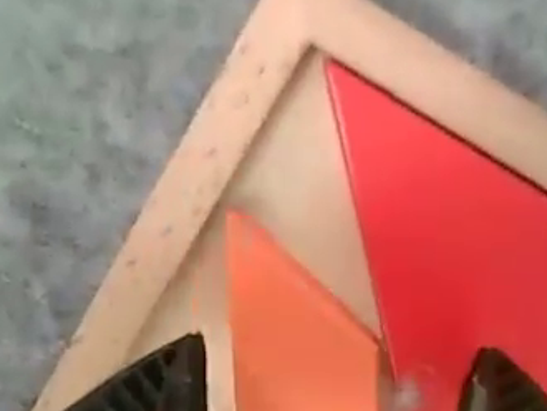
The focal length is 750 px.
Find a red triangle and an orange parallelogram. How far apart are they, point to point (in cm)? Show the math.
Red triangle: at (517, 280), depth ≈ 12.5 cm
Orange parallelogram: at (300, 395), depth ≈ 13.3 cm
Offset across the image ≈ 4.1 cm
Depth offset = 13.3 - 12.5 = 0.8 cm
Straight-line distance = sqrt(offset across the image^2 + depth offset^2) = sqrt(4.1^2 + 0.8^2) = 4.2 cm
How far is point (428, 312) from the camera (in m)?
0.13
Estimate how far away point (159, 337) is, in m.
0.14
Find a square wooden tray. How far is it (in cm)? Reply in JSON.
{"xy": [203, 164], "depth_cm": 12.4}
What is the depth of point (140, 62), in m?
0.13
